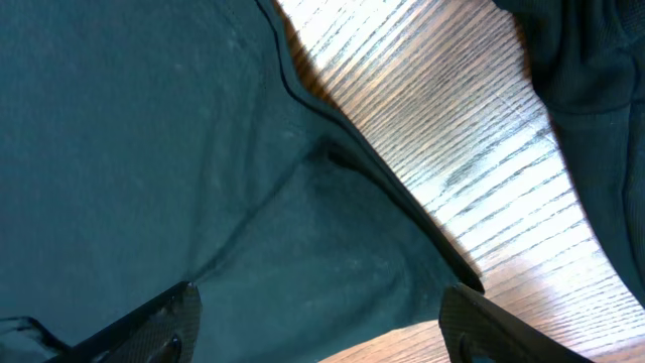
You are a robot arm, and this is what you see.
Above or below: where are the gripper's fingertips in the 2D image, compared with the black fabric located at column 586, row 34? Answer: below
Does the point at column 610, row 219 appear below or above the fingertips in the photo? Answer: above
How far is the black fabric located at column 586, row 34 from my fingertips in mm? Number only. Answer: 129
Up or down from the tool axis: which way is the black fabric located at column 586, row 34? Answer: up
